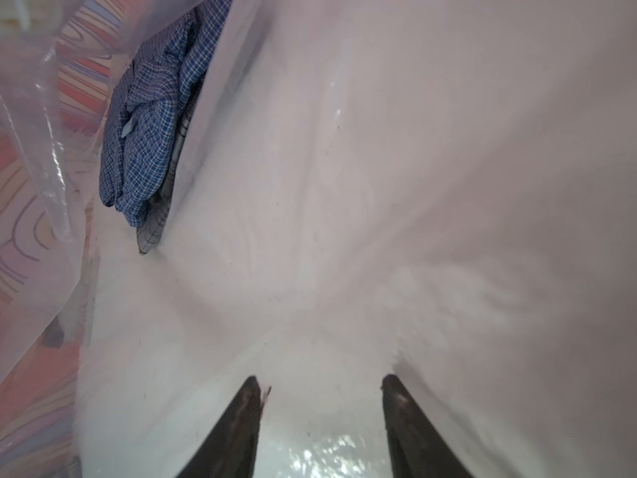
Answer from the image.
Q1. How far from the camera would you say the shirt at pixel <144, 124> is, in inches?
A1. Estimated at 12.3 in.

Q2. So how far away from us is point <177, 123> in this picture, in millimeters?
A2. Roughly 291 mm.

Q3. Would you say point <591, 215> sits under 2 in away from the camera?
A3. no

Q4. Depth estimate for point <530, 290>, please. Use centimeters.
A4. Roughly 10.7 cm.

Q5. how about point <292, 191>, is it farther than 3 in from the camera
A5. yes

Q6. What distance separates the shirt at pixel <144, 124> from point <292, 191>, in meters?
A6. ~0.235 m

